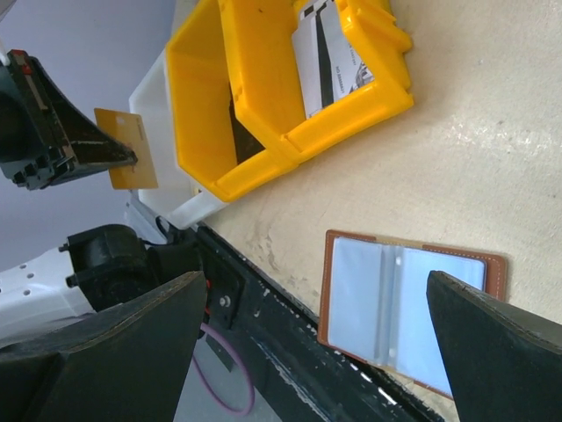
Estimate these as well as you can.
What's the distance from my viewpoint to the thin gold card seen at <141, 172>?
16.5 inches
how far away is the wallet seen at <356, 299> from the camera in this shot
12.1 inches
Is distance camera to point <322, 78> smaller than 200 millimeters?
No
